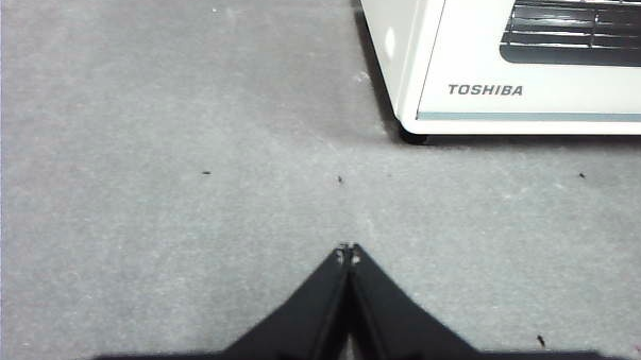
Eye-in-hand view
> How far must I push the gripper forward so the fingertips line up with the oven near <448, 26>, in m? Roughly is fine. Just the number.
0.12
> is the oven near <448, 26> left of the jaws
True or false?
False.
